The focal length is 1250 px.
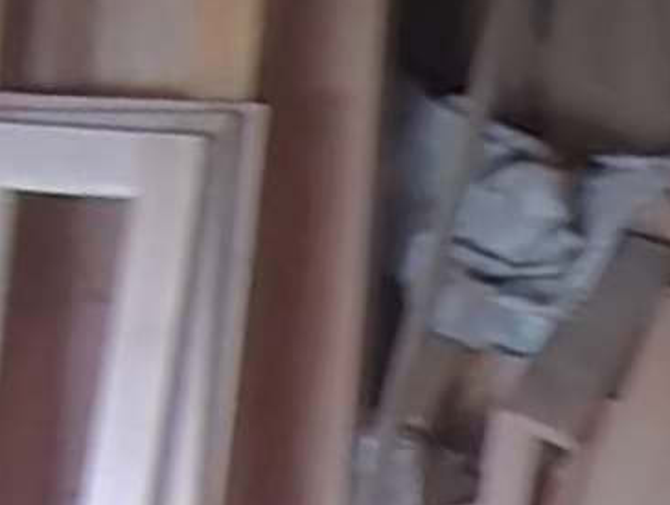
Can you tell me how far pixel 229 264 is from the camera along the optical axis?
143.6cm

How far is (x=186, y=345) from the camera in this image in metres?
1.494

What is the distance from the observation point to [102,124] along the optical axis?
53.52 inches

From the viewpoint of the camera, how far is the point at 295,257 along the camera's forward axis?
173.7 cm

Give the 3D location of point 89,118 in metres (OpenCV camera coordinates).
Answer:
(-0.261, -0.142, 1.364)

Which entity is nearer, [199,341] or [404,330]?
[199,341]

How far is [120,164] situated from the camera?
1.360 metres

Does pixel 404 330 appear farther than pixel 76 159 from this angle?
Yes

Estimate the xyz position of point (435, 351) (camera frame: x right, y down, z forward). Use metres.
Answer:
(0.138, 0.135, 1.702)

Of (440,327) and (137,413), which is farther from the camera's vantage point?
(440,327)

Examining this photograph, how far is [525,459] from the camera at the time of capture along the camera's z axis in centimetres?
167.8

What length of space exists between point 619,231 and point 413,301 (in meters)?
0.322

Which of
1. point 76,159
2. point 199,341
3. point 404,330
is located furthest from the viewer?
point 404,330

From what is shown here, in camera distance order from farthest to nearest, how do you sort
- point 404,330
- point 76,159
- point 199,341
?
1. point 404,330
2. point 199,341
3. point 76,159

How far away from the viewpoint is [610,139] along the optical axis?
7.001 feet

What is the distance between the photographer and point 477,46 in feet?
5.493

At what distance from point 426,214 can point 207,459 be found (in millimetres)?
505

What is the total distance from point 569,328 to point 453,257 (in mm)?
203

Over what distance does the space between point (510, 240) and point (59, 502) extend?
2.216 ft

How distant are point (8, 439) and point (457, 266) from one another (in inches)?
23.66

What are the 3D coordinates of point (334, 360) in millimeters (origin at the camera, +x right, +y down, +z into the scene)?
(-1, 150, 1735)

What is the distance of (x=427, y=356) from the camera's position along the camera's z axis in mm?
1693

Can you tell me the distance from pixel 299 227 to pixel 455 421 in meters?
0.356
